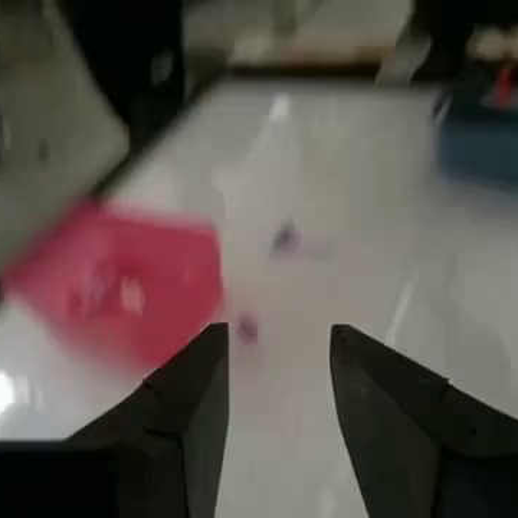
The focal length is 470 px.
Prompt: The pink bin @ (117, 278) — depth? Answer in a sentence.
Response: The pink bin @ (117, 278) appears at a camera distance of 19.1 inches.

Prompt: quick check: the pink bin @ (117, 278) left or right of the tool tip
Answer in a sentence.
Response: Relative to the end effector, the pink bin @ (117, 278) falls on the left.

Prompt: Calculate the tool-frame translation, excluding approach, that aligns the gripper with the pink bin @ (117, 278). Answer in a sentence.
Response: The in-plane displacement from the gripper axis to the pink bin @ (117, 278) amounts to 5.4 inches left and 4.9 inches down.

